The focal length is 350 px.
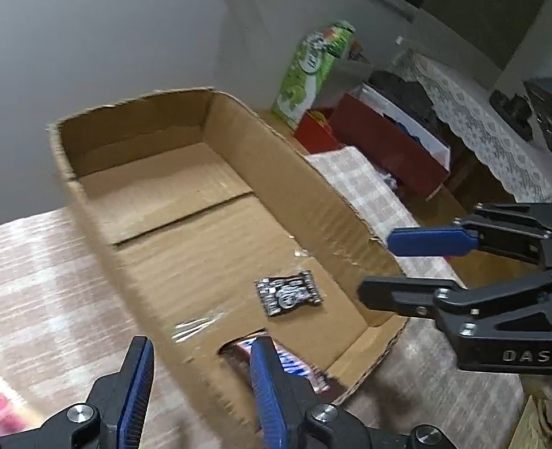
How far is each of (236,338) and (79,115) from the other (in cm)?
20.2

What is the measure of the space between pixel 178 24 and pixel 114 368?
62.5cm

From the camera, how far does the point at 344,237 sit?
0.927ft

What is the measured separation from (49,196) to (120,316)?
2.039 ft

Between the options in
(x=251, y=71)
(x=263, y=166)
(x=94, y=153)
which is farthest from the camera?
(x=251, y=71)

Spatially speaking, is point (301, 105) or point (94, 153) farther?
point (301, 105)

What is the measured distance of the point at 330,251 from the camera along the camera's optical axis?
0.29 m

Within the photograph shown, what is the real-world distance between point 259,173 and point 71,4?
0.44m

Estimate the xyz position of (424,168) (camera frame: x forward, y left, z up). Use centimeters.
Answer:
(77.7, -35.6, 13.6)

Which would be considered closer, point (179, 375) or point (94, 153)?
point (179, 375)

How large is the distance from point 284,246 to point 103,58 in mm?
504

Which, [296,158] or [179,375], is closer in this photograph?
[179,375]

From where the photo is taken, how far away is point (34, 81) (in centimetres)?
46.6

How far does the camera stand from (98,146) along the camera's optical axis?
10.32 inches

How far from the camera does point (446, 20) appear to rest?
1.02 m

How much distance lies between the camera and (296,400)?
85mm

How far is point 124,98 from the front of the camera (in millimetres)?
630

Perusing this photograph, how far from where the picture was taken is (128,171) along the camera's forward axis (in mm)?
286

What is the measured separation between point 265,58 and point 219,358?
763mm

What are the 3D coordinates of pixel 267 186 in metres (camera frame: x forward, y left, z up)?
(0.317, 0.007, 0.034)

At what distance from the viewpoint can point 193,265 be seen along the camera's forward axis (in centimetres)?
25.4

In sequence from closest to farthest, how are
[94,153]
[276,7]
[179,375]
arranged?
1. [179,375]
2. [94,153]
3. [276,7]

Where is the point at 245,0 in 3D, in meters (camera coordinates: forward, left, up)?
(0.628, 0.039, 0.468)
